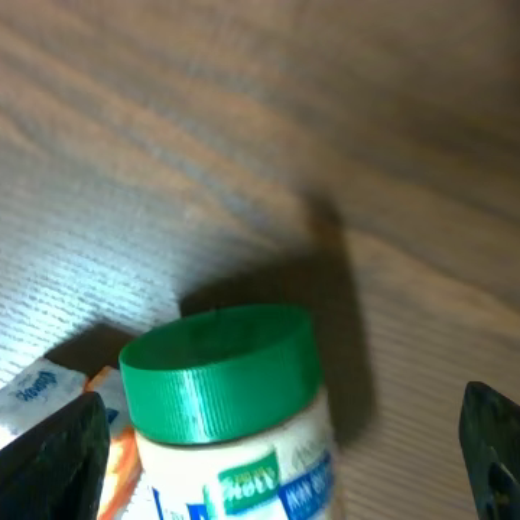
**Question:** If the green lid were nudged slightly to the left in the image, would the gap between it and the small orange tissue packet at (49,384) in the photo shrink?
**Answer:** Yes.

**Question:** From the viewpoint of someone looking back toward the camera, is the green lid right of the small orange tissue packet at (49,384)?
**Answer:** No.

